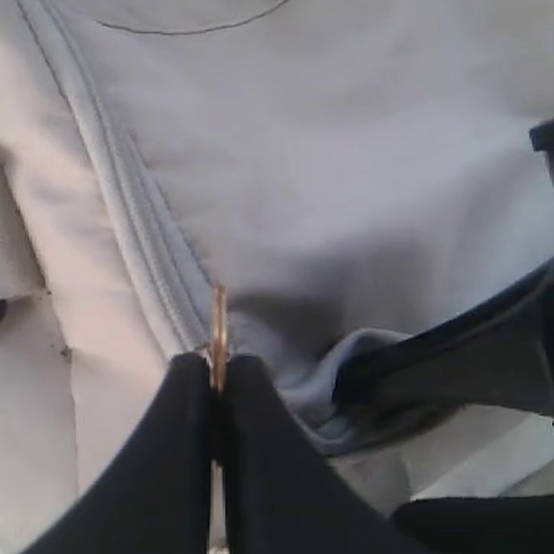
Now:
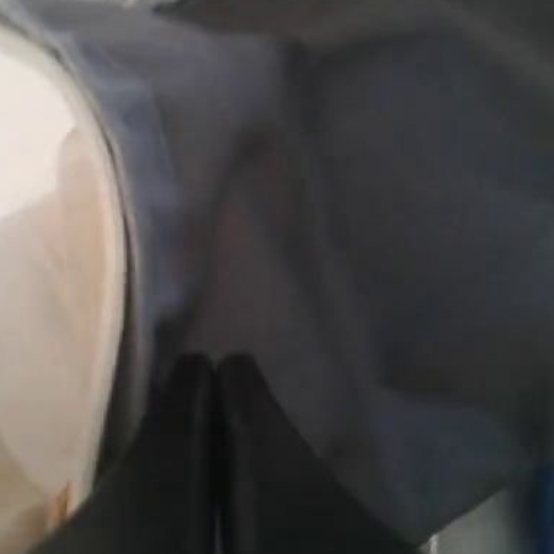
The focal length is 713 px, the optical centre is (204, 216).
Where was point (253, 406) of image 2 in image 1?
on the gripper
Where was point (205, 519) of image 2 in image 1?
on the gripper
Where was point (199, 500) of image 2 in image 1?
on the gripper
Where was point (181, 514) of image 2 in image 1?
on the gripper
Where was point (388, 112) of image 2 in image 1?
out of view
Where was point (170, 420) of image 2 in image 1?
on the gripper
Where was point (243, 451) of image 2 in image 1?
on the gripper
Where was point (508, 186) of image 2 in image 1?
out of view
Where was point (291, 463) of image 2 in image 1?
on the gripper
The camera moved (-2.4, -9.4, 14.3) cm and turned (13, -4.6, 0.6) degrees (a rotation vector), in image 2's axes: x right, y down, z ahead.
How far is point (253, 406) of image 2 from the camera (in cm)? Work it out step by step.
Same point in image 1: it moves with the camera, so can't triangulate
Estimated depth ≈ 9.7 cm
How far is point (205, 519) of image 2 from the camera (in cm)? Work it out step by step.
Same point in image 1: it moves with the camera, so can't triangulate
Estimated depth ≈ 7.5 cm
